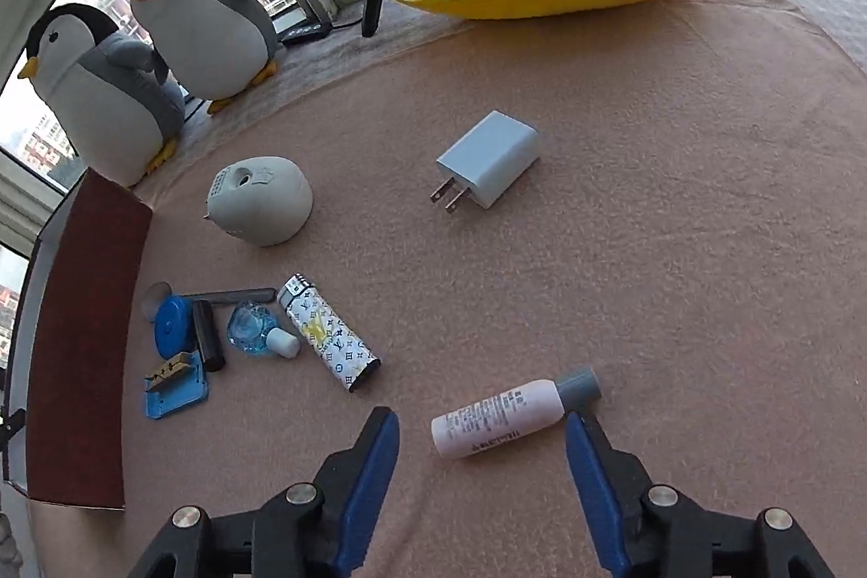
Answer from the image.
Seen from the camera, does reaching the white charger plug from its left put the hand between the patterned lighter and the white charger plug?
Yes.
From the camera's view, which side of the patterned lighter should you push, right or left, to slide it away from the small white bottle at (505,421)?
Right.
